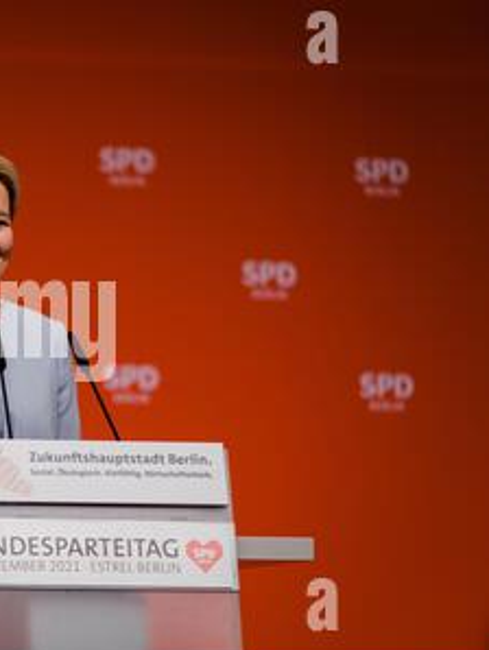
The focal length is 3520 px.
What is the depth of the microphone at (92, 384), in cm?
647.1
